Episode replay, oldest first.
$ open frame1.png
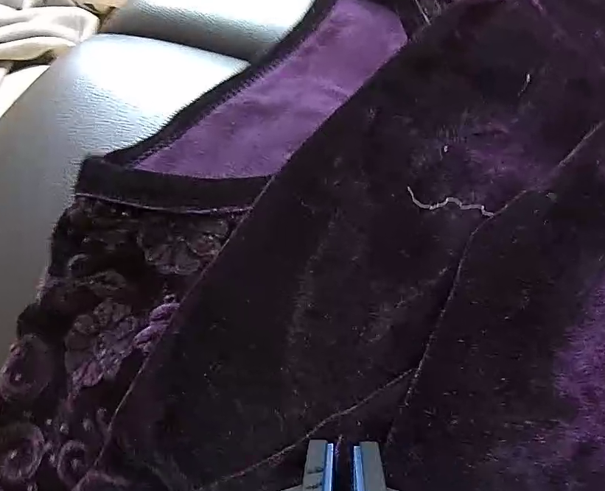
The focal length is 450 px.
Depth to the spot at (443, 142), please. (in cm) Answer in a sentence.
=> Relative to the camera, the spot at (443, 142) sits at a depth of 17.3 cm.
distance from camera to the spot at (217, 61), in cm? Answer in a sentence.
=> In camera coordinates, the spot at (217, 61) has a depth of 22.7 cm.
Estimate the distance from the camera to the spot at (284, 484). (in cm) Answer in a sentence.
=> From the lens, the spot at (284, 484) is about 11.3 cm away.
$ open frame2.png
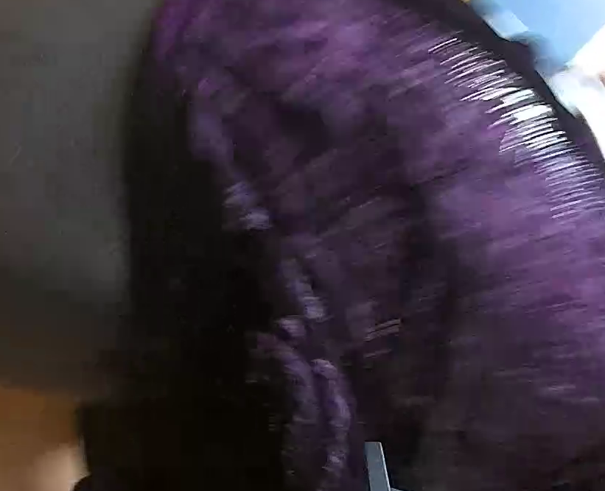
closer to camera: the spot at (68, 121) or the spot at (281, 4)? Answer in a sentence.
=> Looking at the spot at (68, 121) and the spot at (281, 4), the camera sits closer to the spot at (68, 121).
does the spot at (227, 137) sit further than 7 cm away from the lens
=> yep
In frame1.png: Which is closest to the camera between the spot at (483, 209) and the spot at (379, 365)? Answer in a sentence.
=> Depth-wise, of the spot at (483, 209) and the spot at (379, 365), the nearer is the spot at (379, 365).
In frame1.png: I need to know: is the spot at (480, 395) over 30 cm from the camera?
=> nope
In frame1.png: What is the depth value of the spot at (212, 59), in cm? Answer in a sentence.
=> As far as I can tell, the spot at (212, 59) is 22.8 cm from the camera.
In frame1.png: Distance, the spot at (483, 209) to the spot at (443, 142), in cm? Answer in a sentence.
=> From the spot at (483, 209) to the spot at (443, 142) it is 3.4 cm.
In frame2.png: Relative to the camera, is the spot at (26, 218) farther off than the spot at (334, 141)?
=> nope
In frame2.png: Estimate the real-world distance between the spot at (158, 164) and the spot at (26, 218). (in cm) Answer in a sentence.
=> Taking depth into account, the spot at (158, 164) and the spot at (26, 218) are 3.9 cm apart.
